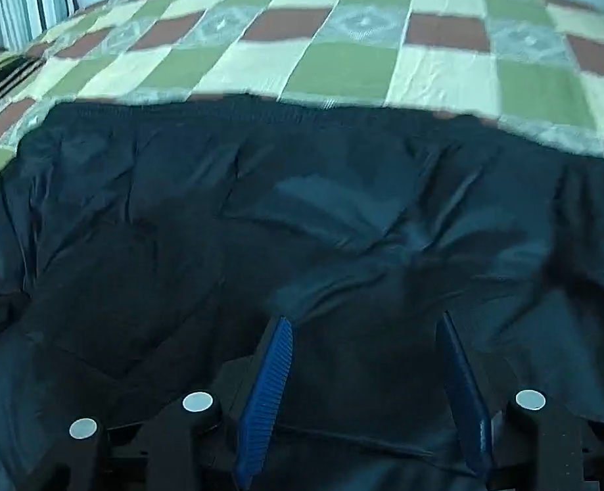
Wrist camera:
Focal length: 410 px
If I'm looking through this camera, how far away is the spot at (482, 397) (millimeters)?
It's roughly 76 millimeters from the lens.
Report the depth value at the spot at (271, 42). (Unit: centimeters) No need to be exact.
40 centimeters from the camera.
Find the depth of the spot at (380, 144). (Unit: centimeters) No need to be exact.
Close to 23 centimeters.
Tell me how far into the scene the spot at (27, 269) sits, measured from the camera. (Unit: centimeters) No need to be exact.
The camera is 21 centimeters from the spot at (27, 269).
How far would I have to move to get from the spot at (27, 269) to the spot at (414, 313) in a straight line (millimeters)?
229 millimeters
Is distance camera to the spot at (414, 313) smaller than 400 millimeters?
Yes
